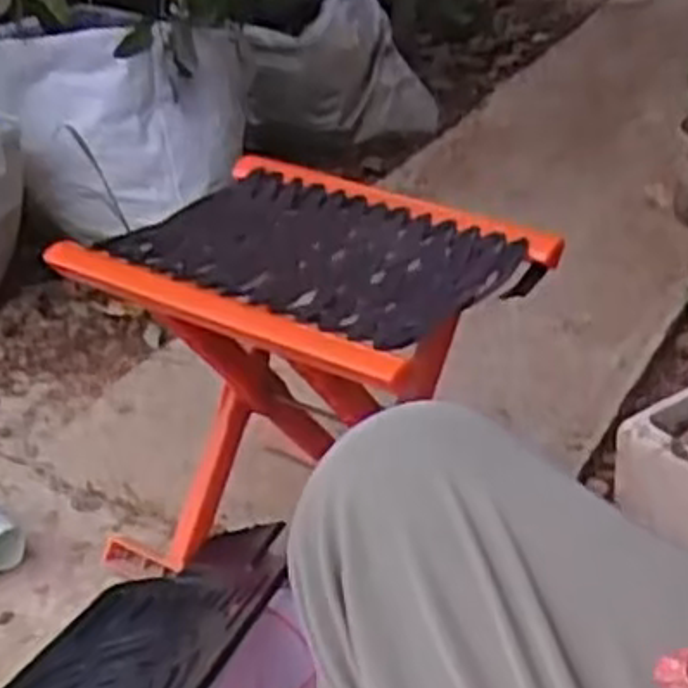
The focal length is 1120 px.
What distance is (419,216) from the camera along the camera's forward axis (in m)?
0.972

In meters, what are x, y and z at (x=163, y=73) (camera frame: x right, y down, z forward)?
(-0.248, -0.374, 1.608)

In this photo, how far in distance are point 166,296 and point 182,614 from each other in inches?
10.59

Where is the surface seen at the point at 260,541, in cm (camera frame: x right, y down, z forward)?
(-7.6, 18.0, 102.0)

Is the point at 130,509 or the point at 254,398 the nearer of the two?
the point at 254,398

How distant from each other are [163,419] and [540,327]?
0.467 metres

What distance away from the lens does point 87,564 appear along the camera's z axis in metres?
1.096

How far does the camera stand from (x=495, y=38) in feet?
8.178

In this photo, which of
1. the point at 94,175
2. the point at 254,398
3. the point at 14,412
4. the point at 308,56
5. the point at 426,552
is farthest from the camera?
the point at 308,56

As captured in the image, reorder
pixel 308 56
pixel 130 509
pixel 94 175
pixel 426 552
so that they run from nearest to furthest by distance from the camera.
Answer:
pixel 426 552, pixel 130 509, pixel 94 175, pixel 308 56

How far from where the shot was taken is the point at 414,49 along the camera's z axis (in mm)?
2402

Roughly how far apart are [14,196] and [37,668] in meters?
0.818

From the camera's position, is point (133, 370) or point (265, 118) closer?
point (133, 370)

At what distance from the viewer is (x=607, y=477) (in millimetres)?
1173

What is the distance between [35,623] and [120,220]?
73.8 cm

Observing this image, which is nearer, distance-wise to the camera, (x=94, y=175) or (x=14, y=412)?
(x=14, y=412)

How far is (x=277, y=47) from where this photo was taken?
190.2 centimetres

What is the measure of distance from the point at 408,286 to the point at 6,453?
2.021 feet

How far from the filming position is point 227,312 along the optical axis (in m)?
0.828

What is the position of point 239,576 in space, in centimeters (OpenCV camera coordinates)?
(-8.9, 19.8, 95.8)

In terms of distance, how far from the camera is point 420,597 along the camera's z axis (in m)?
0.408

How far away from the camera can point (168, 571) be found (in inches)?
40.79

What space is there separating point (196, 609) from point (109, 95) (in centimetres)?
90.3
